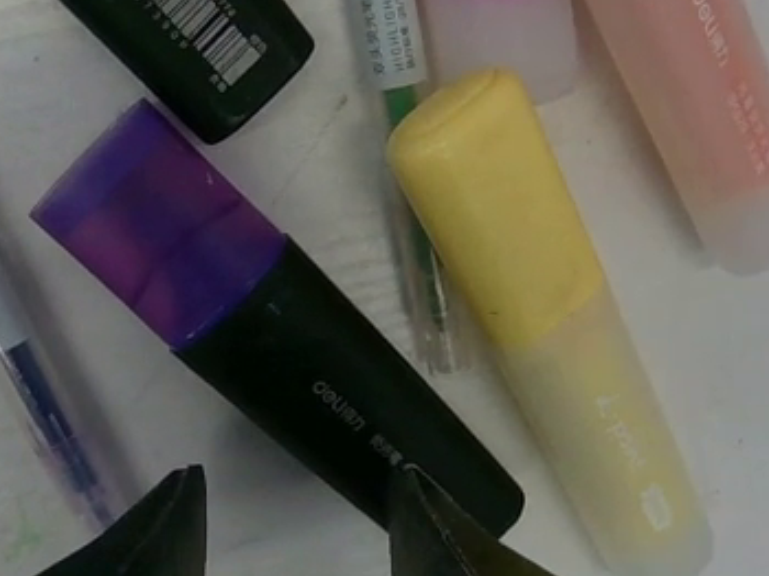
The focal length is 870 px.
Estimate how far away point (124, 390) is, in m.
0.157
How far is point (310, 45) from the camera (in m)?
0.138
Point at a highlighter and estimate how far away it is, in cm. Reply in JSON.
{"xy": [473, 159], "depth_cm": 13.1}
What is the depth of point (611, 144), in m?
0.161
